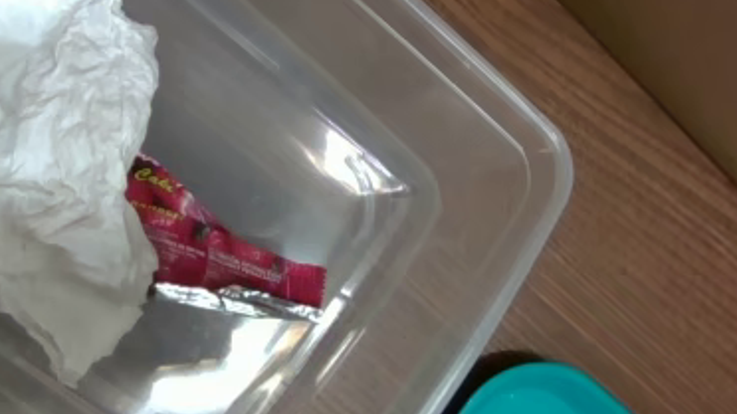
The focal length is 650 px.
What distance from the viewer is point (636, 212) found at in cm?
36.2

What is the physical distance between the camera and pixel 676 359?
1.201 ft

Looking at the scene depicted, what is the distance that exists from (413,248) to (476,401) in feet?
0.260

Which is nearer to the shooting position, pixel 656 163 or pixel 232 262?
pixel 232 262

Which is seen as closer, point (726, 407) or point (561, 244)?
point (561, 244)

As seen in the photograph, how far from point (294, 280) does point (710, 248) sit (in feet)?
0.829

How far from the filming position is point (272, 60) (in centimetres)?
29.4

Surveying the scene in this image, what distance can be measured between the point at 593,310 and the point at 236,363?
18.9 cm

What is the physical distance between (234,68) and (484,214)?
0.431 feet

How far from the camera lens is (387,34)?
224mm

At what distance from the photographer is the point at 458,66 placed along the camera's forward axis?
8.46 inches

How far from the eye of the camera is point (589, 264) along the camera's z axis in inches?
13.80

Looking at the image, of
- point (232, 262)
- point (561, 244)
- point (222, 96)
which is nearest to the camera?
point (232, 262)

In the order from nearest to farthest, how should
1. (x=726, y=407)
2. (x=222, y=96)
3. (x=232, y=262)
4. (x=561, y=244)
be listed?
(x=232, y=262), (x=222, y=96), (x=561, y=244), (x=726, y=407)

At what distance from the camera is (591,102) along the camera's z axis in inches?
14.03

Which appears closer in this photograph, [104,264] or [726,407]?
[104,264]

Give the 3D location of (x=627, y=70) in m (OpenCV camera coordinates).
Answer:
(0.134, -0.071, 0.366)

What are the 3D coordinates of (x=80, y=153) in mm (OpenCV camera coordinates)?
(-104, -20, 223)

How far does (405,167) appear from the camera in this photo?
0.308 meters

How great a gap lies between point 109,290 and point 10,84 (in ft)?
0.297

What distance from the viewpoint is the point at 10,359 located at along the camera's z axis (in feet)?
0.812

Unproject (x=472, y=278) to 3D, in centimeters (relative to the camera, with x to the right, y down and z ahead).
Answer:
(3.4, 2.4, 22.1)

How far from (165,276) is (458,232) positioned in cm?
14.0
